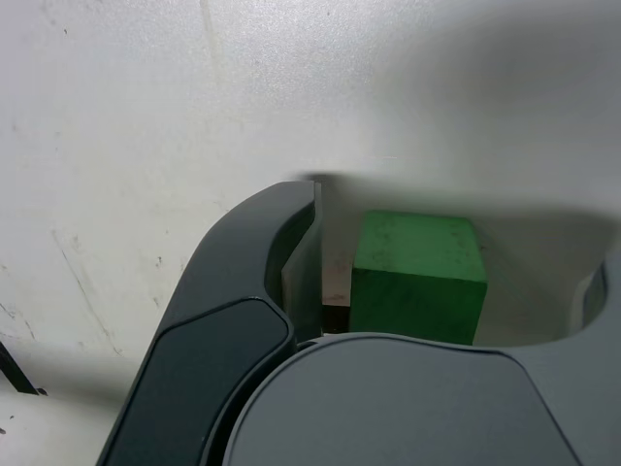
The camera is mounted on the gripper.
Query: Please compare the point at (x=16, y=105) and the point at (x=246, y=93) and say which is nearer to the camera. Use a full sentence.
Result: Comparing the point at (x=16, y=105) with the point at (x=246, y=93), the nearer to the camera is the point at (x=246, y=93).
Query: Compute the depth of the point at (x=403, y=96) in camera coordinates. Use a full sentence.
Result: The distance from the camera to the point at (x=403, y=96) is 12.2 centimetres.
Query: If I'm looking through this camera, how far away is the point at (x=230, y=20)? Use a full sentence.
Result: Looking through the camera, the point at (x=230, y=20) is about 12.1 centimetres away.
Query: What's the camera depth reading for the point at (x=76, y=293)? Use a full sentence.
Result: From where the picture was taken, the point at (x=76, y=293) is about 21.3 centimetres away.
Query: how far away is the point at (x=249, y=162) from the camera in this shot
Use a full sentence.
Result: The camera sees the point at (x=249, y=162) at a depth of 14.6 centimetres.
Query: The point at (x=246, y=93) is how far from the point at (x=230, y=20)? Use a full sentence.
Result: The point at (x=246, y=93) lies at a distance from the point at (x=230, y=20) of about 2.3 centimetres.
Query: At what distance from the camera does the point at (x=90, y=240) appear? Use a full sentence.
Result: The point at (x=90, y=240) sits 18.8 centimetres from the camera.
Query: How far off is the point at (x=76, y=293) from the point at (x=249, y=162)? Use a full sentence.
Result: Taking depth into account, the point at (x=249, y=162) and the point at (x=76, y=293) are 14.2 centimetres apart.
